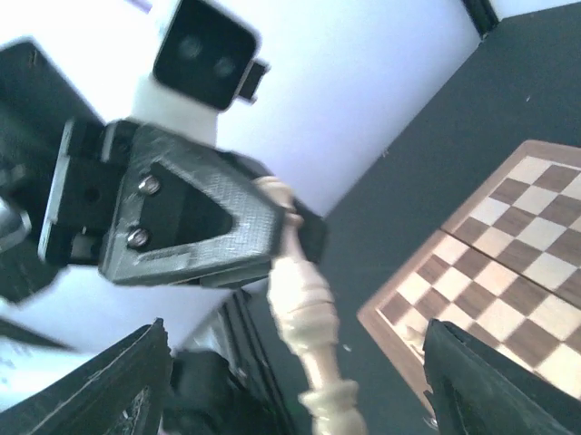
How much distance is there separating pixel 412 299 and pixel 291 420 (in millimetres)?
211

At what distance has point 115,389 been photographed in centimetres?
6.7

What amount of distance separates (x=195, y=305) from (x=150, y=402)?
26.57 inches

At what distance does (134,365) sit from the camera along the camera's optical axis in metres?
0.074

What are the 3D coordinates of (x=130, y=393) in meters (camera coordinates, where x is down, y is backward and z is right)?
(0.037, -0.074, -0.033)

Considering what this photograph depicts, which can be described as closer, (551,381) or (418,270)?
(551,381)

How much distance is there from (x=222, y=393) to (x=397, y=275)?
0.781ft

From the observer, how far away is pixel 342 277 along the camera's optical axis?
527mm

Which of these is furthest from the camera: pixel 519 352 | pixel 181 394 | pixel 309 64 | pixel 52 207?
pixel 309 64

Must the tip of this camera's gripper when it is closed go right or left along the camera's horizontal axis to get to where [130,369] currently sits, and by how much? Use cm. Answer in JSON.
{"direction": "left", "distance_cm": 3.5}

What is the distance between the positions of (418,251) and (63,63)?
561 mm

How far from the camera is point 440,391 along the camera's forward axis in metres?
0.084

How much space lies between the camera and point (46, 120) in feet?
0.618

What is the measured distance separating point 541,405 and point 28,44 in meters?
0.252

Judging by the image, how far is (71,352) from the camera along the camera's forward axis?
67.9cm

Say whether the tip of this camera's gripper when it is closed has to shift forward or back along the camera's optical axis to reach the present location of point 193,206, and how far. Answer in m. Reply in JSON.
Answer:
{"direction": "forward", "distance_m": 0.053}

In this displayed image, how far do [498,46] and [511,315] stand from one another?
1.678 ft

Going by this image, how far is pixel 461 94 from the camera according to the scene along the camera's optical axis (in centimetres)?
59.1

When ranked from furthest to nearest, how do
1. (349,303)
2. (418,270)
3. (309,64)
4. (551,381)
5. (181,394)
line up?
1. (309,64)
2. (349,303)
3. (418,270)
4. (181,394)
5. (551,381)

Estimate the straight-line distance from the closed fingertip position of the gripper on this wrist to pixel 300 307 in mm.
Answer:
9

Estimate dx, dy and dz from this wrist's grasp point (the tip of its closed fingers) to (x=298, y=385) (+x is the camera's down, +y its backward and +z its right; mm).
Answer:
(184, -364, 12)

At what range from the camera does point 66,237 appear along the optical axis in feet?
0.476

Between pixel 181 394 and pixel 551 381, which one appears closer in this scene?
pixel 551 381

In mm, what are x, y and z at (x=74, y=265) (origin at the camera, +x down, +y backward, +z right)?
(20, -151, -91)

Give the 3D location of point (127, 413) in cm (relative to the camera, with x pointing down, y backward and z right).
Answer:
(4.4, -7.9, -3.6)

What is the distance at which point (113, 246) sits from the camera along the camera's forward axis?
0.467 feet

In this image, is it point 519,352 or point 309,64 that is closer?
point 519,352
